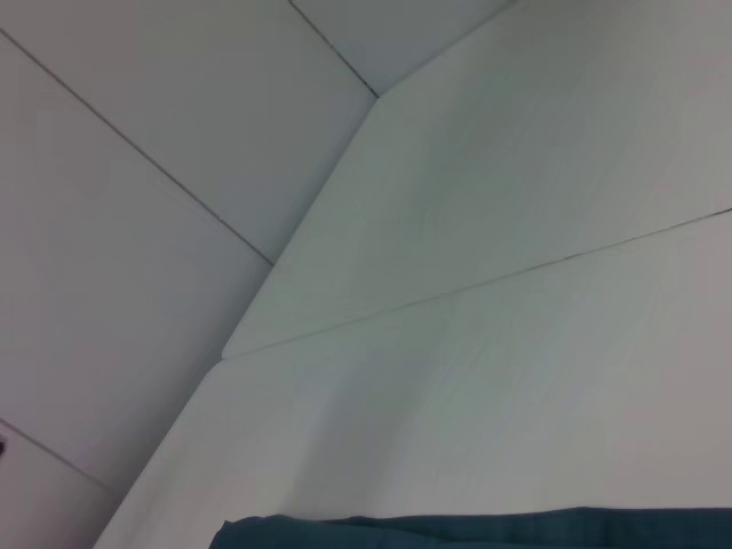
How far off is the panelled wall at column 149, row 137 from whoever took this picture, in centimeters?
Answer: The depth is 99.2 cm.
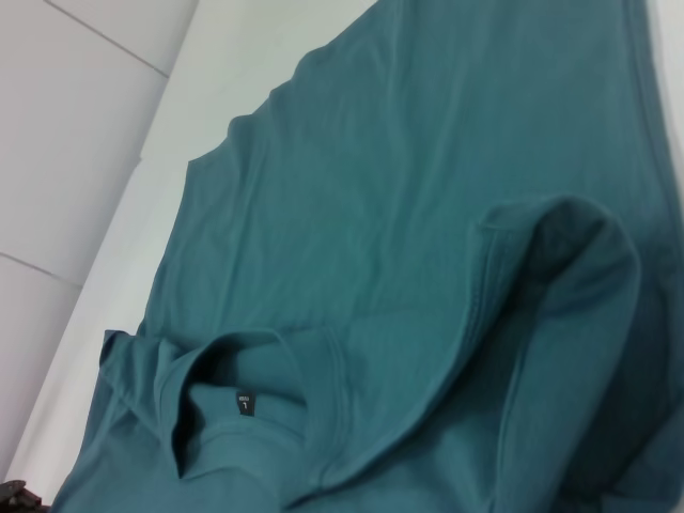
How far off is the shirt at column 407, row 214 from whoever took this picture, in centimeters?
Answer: The depth is 36.6 cm.
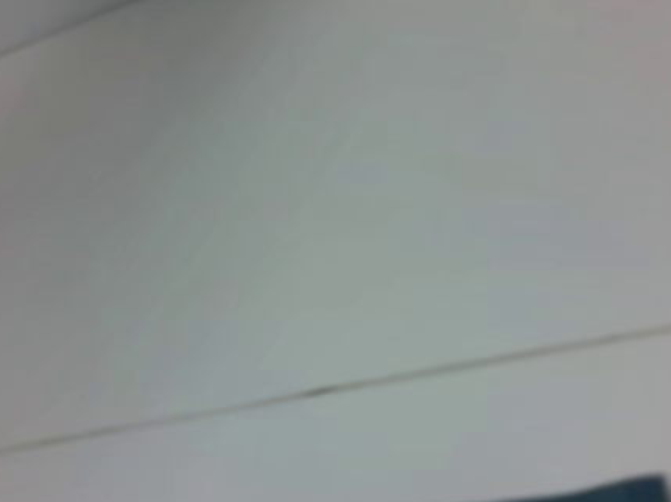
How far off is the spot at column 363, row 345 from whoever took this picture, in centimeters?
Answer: The depth is 38.3 cm.
